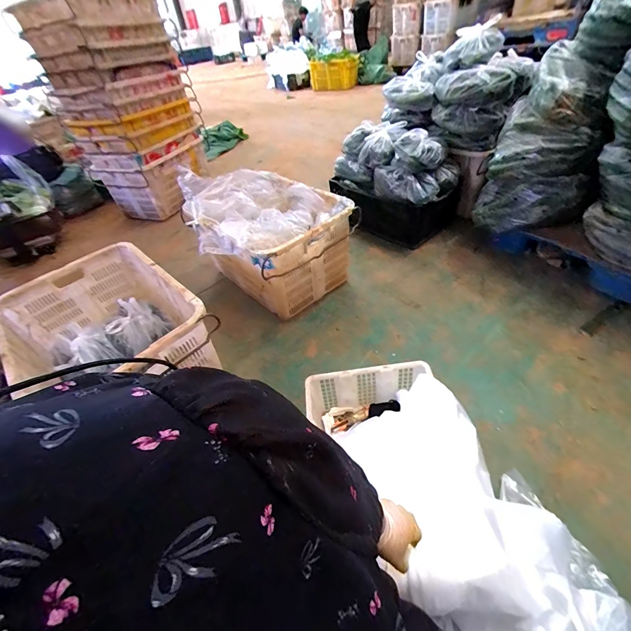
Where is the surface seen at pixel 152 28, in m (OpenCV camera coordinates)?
(-0.860, -1.513, 1.695)

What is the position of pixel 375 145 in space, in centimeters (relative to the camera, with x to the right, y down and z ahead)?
(29.1, -83.1, 157.5)

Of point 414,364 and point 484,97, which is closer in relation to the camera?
point 414,364

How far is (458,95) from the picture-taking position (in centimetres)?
148.1

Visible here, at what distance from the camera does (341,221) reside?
1216 mm

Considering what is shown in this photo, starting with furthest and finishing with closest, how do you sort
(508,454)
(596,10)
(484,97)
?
(484,97) → (596,10) → (508,454)

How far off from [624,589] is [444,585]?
0.423 metres

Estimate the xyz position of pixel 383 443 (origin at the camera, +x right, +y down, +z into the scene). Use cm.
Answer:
(17.2, 32.7, 81.9)

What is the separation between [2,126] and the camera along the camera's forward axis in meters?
1.770

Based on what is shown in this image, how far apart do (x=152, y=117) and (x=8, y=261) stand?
46.27 inches

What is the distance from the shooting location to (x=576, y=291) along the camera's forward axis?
127.6cm

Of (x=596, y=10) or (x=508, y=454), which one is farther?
(x=596, y=10)

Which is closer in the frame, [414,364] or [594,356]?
[414,364]

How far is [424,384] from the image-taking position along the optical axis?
887 millimetres

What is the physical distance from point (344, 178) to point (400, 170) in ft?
1.152

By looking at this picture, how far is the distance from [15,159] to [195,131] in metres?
0.975

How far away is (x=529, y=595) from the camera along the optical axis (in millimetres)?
563

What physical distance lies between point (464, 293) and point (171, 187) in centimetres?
182.2

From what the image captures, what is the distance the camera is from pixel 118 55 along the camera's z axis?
143.9cm

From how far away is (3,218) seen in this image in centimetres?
153.3

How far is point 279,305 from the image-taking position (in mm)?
1341

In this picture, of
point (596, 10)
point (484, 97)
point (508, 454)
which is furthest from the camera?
point (484, 97)

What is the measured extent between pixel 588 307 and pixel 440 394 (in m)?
0.855
